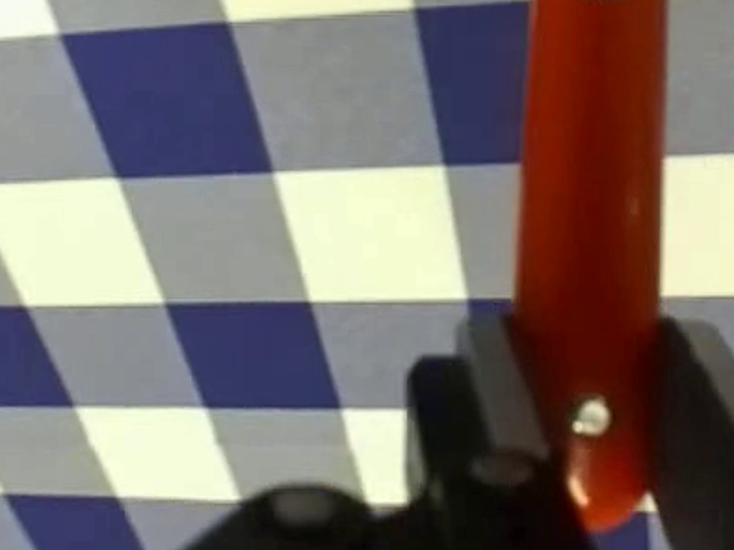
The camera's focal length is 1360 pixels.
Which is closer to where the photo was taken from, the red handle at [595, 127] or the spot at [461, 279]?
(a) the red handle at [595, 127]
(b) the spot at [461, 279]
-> a
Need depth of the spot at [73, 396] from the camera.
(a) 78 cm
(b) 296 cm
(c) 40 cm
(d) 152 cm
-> c
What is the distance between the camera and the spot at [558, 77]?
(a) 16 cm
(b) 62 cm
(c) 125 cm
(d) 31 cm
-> a
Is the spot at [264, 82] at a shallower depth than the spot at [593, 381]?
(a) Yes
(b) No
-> b
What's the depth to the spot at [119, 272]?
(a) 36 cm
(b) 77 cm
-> a
